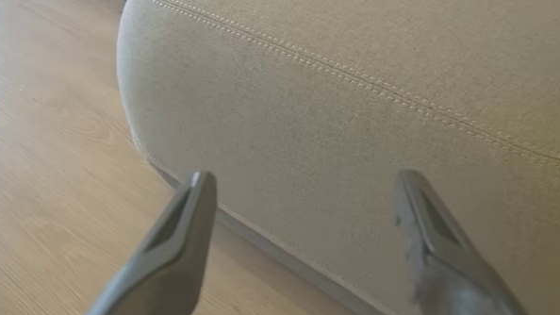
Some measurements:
> Please compare the spot at 8,31 and the grey seat at pixel 434,12 and say which is nearer to the camera.
The grey seat at pixel 434,12.
> farther from camera: the spot at 356,99 or the spot at 395,293?
The spot at 395,293.
> Along the viewing direction, how far away is the spot at 48,48 in metres? Roughly is fine.
1.06 metres.
> I'd like the distance from the camera to the spot at 381,46. (in metres) Roughly is fine.
0.38 metres.
